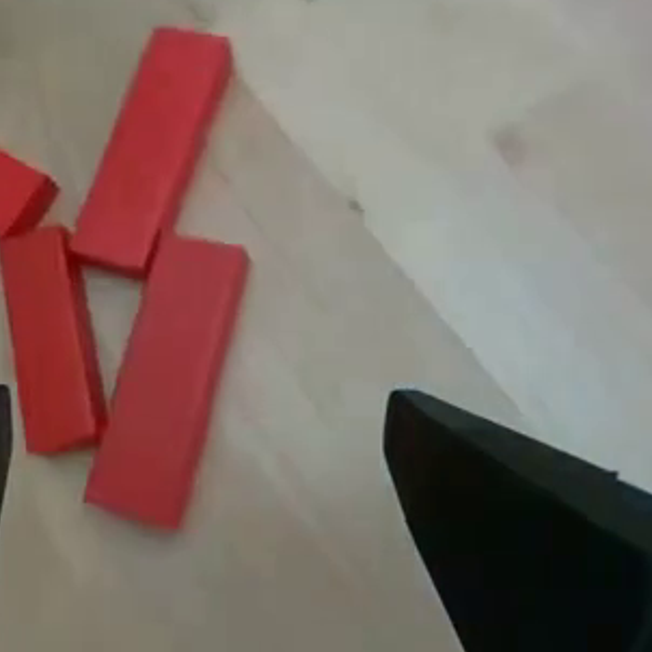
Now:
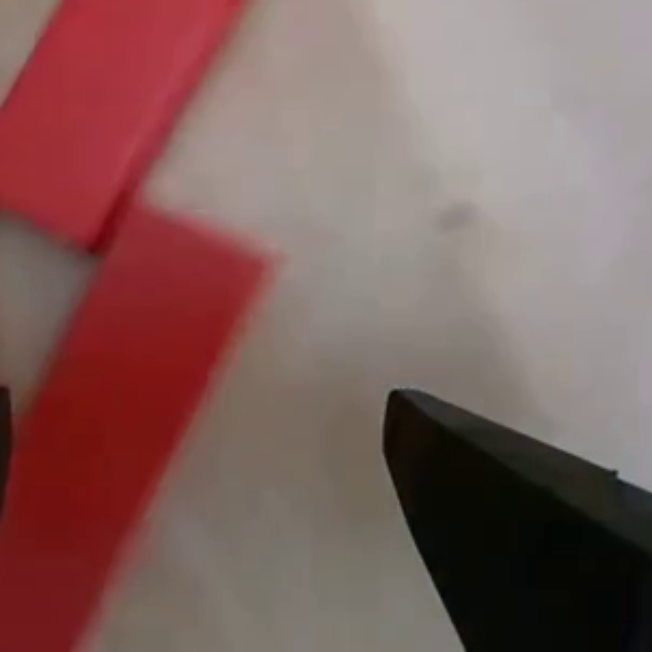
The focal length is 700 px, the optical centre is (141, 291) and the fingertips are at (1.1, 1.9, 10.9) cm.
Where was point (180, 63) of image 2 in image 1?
[176, 164]
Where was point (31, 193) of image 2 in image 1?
[106, 248]
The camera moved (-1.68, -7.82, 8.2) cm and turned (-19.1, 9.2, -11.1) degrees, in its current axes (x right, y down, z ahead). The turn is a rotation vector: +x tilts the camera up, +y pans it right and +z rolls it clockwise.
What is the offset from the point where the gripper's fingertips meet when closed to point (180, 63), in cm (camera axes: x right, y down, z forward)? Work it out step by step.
Match in image 1: (176, 164)
Lens distortion: small
With the camera's turn undone = (176, 164) rotated by (19.1, -9.2, 11.1) degrees = (112, -103)
Shift in y = -103 - 63 = -166 px
Pixels from centre = -103 - 291 = -394 px
Depth = (focal length × move down - pixels from centre × move ahead) / shift = (700 × (-7.82) - (-394) × 8.2) / (-166) = (-5474 - (-3230.8)) / (-166) = -2243.2 / (-166) = 13.5 cm
Right of the camera = (x - centre x) × depth / focal length = (180 - 141) × 13.5 / 700 = 0.8 cm
Down from the camera = (y - centre y) × depth / focal length = (63 - 291) × 13.5 / 700 = -4.4 cm
Offset = (right, down, depth) - fingertips = (0.8, -4.4, 13.5) - (1.1, 1.9, 10.9) = (-0.3, -6.3, 2.6) cm
Between the fingers? no
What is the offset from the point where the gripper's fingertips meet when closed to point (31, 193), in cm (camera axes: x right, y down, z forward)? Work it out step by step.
Match in image 1: (106, 248)
Lens distortion: small
With the camera's turn undone = (106, 248) rotated by (19.1, -9.2, 11.1) degrees = (18, -22)
Shift in y = -22 - 193 = -215 px
Pixels from centre = -22 - 291 = -313 px
Depth = (focal length × move down - pixels from centre × move ahead) / shift = (700 × (-7.82) - (-313) × 8.2) / (-215) = (-5474 - (-2566.6)) / (-215) = -2907.4 / (-215) = 13.5 cm
Right of the camera = (x - centre x) × depth / focal length = (31 - 141) × 13.5 / 700 = -2.1 cm
Down from the camera = (y - centre y) × depth / focal length = (193 - 291) × 13.5 / 700 = -1.9 cm
Offset = (right, down, depth) - fingertips = (-2.1, -1.9, 13.5) - (1.1, 1.9, 10.9) = (-3.2, -3.8, 2.6) cm
Between the fingers? no
